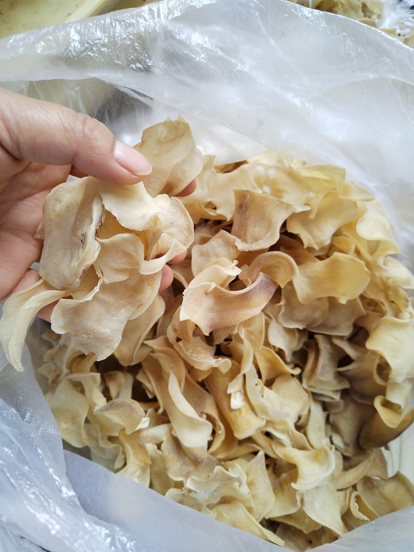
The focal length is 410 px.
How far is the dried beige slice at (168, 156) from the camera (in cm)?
19.8
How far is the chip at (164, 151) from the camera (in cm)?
19.8
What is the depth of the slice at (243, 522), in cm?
27.5
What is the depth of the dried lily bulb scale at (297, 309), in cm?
28.0
